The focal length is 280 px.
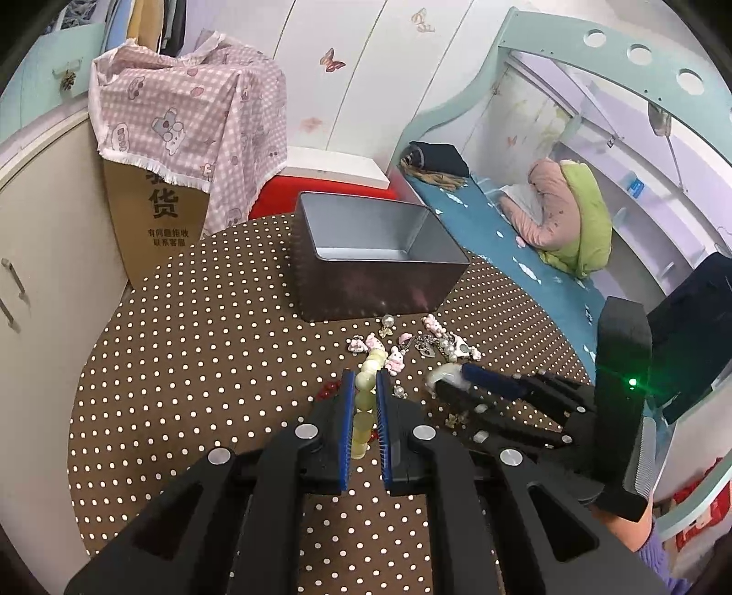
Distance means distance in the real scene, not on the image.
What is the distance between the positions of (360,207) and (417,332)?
133mm

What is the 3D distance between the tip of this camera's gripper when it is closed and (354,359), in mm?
93

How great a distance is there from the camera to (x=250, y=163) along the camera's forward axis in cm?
72.2

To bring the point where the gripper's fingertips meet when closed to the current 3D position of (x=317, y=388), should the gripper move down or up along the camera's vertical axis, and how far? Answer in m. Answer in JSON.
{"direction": "down", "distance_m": 0.024}

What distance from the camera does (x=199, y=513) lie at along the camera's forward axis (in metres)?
0.040

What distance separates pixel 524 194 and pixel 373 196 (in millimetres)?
883

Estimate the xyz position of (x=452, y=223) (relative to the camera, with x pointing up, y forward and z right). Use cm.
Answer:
(35.6, 113.0, 36.1)

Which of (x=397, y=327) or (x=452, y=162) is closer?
(x=397, y=327)

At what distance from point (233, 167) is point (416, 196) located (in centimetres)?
91.4

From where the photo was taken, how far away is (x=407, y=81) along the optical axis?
1.119m

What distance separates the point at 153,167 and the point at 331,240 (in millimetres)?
626

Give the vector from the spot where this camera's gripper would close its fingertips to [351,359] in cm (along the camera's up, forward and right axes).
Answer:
(-0.7, 9.1, -1.3)

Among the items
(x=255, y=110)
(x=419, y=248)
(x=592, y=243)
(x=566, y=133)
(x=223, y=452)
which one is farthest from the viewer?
(x=566, y=133)

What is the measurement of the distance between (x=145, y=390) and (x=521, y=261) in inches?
53.11

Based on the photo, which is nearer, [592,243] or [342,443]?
[342,443]

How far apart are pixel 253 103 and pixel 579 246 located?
1562mm

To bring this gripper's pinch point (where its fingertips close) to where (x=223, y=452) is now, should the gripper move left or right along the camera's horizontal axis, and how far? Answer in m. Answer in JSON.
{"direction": "left", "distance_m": 0.038}

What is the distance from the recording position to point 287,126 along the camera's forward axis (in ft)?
3.915

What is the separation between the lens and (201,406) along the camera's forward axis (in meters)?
0.157

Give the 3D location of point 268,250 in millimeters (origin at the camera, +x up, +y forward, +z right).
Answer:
(58, 271, -100)

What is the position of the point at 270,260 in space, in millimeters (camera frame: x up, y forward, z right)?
(46, 263, -95)

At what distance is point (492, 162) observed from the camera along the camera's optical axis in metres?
1.595

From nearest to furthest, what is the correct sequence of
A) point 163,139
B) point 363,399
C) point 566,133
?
point 363,399 → point 163,139 → point 566,133

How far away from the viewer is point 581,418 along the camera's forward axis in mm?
135

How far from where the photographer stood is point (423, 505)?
15.9 centimetres

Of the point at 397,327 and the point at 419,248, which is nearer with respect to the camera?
the point at 397,327

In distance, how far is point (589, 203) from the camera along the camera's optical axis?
3.596 ft
